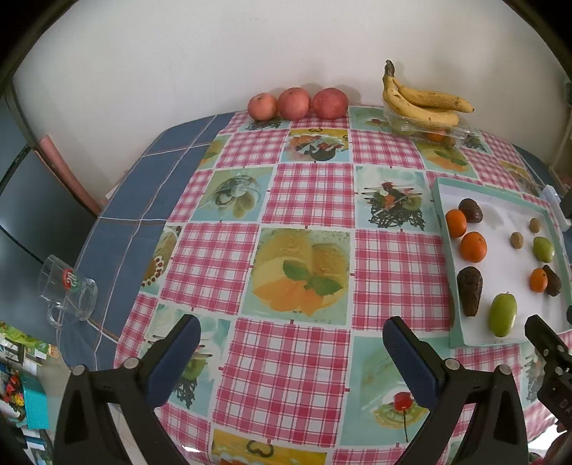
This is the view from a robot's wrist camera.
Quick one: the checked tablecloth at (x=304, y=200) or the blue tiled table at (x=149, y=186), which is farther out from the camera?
The blue tiled table.
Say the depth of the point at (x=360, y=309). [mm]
Approx. 213 mm.
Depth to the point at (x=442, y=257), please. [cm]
Approx. 22.3 cm.
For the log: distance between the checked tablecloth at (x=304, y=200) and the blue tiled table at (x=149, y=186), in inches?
Approx. 13.6 in.
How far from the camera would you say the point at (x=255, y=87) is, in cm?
Approx. 43.6 cm.
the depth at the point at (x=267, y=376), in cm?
Approx. 19.0 cm.
